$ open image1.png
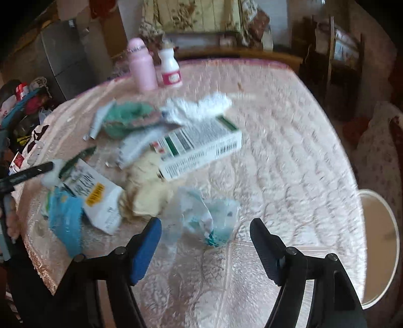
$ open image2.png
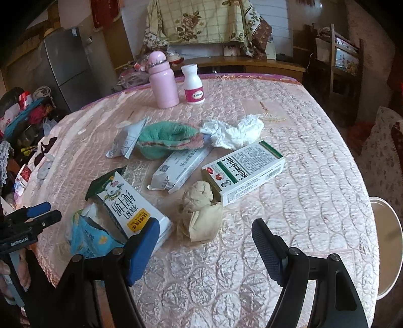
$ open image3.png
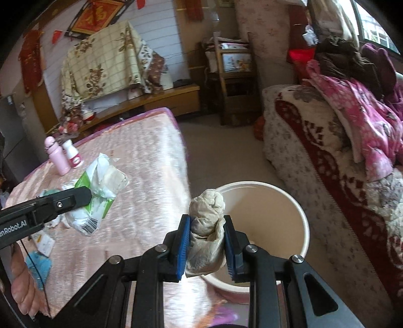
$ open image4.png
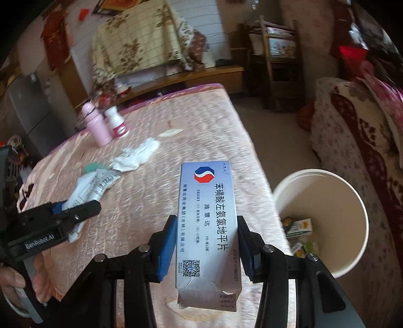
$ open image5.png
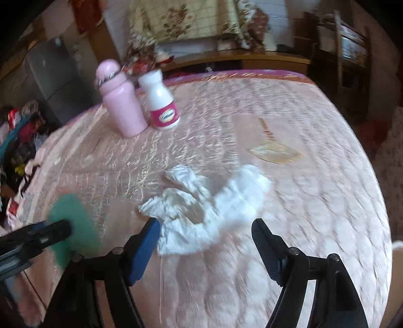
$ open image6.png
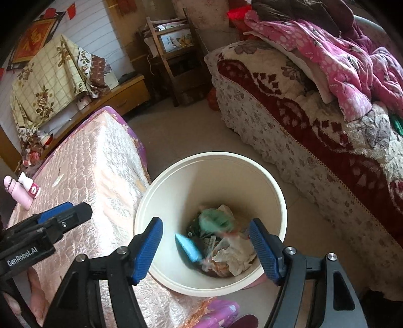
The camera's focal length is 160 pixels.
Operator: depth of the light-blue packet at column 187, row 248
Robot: Somewhere near 0.332 m.
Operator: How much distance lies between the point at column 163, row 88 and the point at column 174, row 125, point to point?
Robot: Approximately 0.639 m.
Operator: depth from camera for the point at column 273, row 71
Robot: Roughly 0.350 m.
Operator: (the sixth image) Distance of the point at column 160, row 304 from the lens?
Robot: That's 0.145 m.
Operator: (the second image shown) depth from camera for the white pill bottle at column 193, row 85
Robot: That's 0.340 m.
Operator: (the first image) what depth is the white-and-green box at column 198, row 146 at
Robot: Approximately 0.163 m.
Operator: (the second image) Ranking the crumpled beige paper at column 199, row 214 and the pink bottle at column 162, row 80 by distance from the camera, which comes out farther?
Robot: My answer is the pink bottle.
